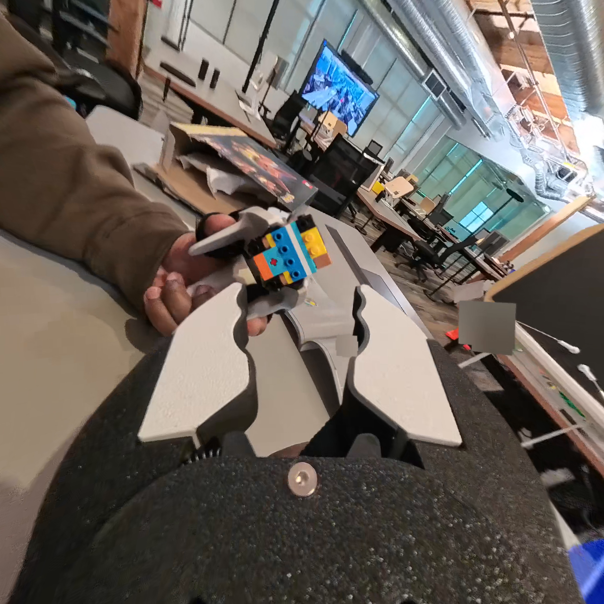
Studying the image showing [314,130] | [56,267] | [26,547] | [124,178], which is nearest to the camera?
[26,547]

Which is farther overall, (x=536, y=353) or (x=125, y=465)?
(x=536, y=353)

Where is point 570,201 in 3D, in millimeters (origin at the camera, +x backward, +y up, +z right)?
(-4960, 1973, 5249)

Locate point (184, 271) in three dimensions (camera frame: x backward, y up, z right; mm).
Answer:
(-239, 28, -110)

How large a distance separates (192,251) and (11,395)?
156 millimetres

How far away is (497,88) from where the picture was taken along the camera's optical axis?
4.385 metres

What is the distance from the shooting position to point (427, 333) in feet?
2.072

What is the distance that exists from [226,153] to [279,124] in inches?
161.48

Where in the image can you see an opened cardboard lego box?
[242,163]

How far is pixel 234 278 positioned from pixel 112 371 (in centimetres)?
12.7

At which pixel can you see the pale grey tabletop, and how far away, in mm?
[49, 327], 208 mm

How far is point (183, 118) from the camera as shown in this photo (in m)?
3.287

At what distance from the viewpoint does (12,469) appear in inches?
5.90

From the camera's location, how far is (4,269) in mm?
218

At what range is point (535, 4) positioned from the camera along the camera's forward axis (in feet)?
7.232

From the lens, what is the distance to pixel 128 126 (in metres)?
0.510

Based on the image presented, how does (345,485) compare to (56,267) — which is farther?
(56,267)

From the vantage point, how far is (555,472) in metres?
1.447

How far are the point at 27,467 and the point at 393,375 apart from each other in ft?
0.731
